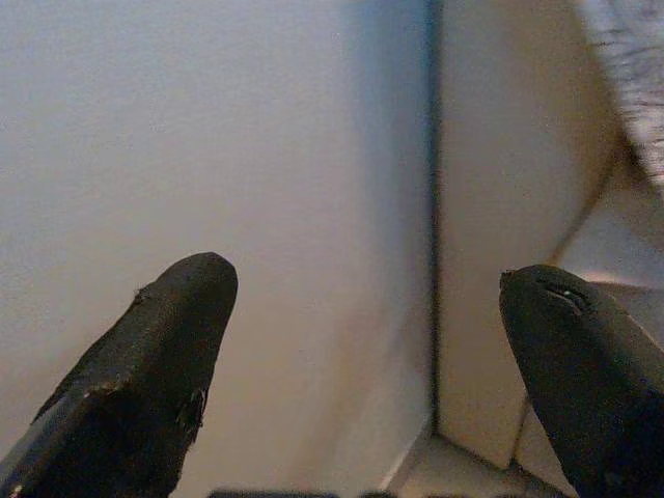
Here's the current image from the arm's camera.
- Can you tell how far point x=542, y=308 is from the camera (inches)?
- about 3.3 inches
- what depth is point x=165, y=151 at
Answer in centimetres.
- about 21.8 centimetres
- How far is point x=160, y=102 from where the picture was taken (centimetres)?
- about 20.8 centimetres
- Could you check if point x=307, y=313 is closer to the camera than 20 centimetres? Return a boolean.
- false
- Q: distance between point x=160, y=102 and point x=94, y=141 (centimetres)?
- about 3.7 centimetres
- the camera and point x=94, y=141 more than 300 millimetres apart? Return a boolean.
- false
